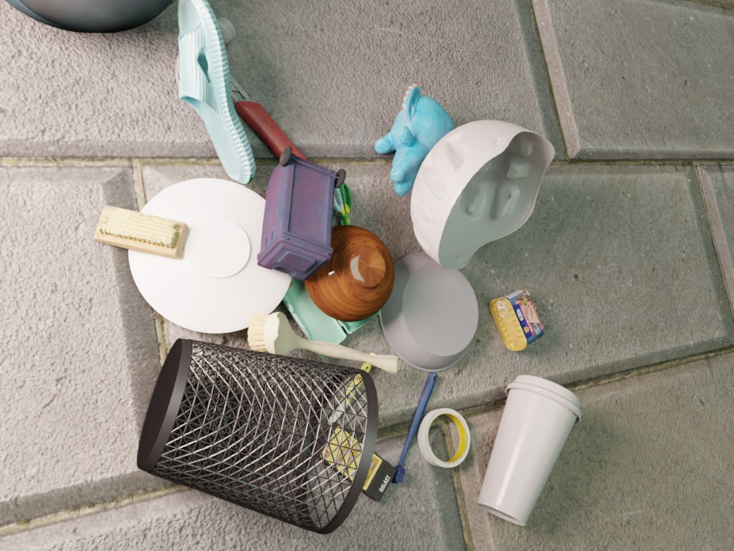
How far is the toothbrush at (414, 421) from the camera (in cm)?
115.3
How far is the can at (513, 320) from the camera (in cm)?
129.2
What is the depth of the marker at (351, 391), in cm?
110.9
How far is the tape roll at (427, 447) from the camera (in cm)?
117.5
